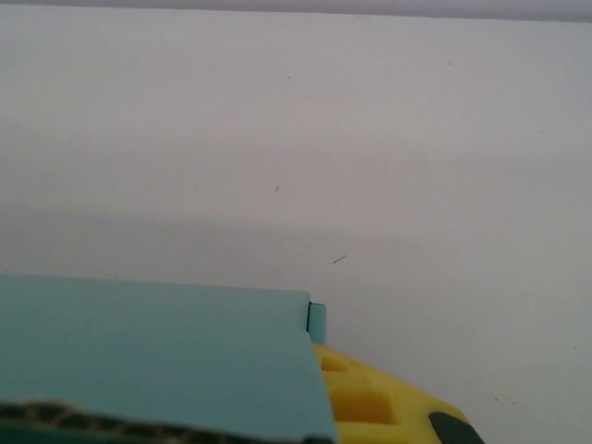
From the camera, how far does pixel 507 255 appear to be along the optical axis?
21.4 cm

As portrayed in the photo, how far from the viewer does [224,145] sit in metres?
0.271

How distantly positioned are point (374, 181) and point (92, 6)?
360 millimetres

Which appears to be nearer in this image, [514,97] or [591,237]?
[591,237]

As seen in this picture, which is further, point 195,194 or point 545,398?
point 195,194

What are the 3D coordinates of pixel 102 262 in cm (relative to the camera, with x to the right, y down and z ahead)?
(-10.1, 2.1, 21.5)

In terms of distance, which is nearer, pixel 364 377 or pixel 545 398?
pixel 364 377

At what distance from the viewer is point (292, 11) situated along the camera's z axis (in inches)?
15.69

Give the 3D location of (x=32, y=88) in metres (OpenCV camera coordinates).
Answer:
(-0.206, -0.105, 0.317)

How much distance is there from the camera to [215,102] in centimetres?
30.1

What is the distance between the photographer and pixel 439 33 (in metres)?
0.360

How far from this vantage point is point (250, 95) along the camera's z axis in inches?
12.03

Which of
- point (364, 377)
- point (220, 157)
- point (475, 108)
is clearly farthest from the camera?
point (475, 108)

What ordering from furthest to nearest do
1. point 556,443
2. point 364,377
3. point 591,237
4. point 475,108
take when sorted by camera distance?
point 475,108
point 591,237
point 556,443
point 364,377

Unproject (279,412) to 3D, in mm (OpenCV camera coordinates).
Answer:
(-3, 30, 65)

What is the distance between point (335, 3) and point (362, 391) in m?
0.398

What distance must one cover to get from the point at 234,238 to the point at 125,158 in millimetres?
101

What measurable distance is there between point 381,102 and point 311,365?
251 millimetres

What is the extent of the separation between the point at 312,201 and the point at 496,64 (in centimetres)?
20.9

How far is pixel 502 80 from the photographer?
12.31 inches

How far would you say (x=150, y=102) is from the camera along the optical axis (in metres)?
0.302

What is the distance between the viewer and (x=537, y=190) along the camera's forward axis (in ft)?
0.792

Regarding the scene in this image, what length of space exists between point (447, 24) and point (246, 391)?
0.392m
